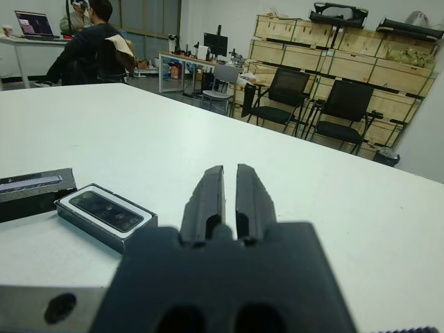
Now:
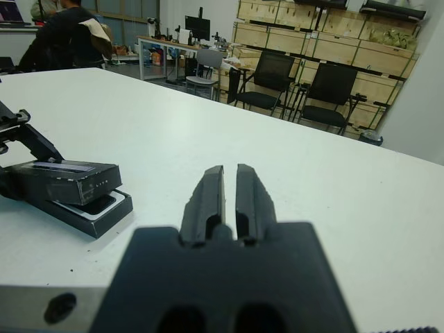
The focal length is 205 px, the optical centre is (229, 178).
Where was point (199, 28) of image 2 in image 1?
[217, 44]
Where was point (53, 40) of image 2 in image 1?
[80, 53]
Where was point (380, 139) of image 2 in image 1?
[397, 157]
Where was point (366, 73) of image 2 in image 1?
[383, 91]
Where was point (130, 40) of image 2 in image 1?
[151, 55]
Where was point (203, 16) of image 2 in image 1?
[221, 34]
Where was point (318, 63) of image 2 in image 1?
[333, 80]
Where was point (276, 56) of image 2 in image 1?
[291, 72]
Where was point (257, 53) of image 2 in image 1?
[272, 69]
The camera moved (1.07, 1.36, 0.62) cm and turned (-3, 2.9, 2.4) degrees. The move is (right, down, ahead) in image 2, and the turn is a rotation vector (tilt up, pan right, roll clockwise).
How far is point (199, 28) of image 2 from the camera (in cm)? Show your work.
Same point in image 1: (217, 44)
Lens distortion: small
Corrected for the turn = (217, 44) rotated by (3, -2.9, -2.4) degrees = (200, 28)
Shift in x = 200 − 199 = 1 px, too small to triangulate
Estimated depth ≈ 348.3 cm
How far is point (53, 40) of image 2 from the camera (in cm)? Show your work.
Same point in image 1: (80, 53)
Lens distortion: too large to triangulate
Estimated depth ≈ 172.6 cm
